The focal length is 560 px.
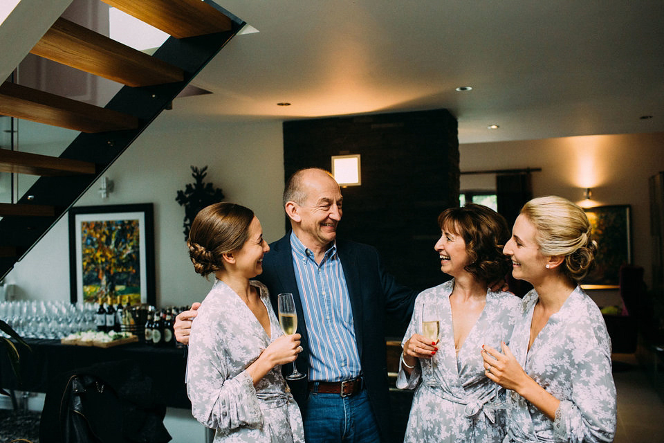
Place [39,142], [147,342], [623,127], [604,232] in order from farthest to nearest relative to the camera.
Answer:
[604,232]
[623,127]
[147,342]
[39,142]

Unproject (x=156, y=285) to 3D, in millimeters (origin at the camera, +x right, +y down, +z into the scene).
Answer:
(-2107, 769, 6766)

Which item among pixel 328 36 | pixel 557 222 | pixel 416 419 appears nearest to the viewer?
pixel 557 222

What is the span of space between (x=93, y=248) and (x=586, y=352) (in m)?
6.50

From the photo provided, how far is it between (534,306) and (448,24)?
2.08m

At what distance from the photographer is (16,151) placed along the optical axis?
2441 mm

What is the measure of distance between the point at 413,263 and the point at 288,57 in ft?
9.23

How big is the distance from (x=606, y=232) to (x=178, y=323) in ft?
32.9

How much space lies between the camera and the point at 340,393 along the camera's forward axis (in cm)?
222

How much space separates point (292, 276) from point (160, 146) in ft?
16.4

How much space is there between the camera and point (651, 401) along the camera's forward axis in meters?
5.99

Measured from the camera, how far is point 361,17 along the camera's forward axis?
3.22 m

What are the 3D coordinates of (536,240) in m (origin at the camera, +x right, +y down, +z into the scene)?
(0.65, 0.06, 1.79)

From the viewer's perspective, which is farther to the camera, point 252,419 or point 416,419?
point 416,419

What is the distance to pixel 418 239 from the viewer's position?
19.5 ft

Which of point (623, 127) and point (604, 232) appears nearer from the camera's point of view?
point (623, 127)

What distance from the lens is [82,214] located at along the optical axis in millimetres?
7102

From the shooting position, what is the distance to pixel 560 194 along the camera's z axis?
1058 centimetres

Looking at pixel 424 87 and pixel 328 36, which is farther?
pixel 424 87

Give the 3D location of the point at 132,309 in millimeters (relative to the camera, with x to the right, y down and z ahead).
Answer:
(-1939, 850, 5473)

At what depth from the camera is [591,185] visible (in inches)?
413

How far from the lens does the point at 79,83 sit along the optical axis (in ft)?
9.31

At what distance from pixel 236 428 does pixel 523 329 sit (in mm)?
1008
